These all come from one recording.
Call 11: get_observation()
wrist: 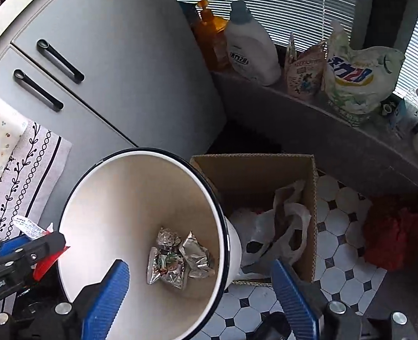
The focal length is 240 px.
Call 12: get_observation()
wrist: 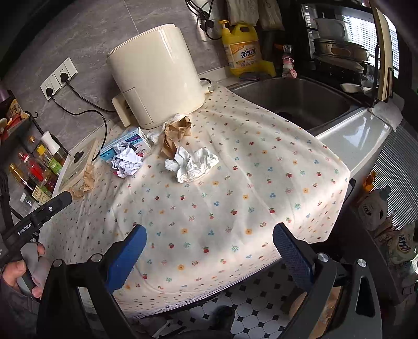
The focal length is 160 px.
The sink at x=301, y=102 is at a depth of 46.4 cm.
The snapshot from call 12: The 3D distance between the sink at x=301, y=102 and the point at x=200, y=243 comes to 57.0 cm.
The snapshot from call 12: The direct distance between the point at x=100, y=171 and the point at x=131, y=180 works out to 17.1 cm.
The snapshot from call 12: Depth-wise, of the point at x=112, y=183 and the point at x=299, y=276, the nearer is the point at x=299, y=276.
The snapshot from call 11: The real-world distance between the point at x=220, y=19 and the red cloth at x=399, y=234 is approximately 81.3 cm.
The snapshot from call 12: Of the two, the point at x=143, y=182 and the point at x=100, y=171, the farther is the point at x=100, y=171.
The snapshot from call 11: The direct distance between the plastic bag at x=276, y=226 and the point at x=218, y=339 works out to 53.3 cm.
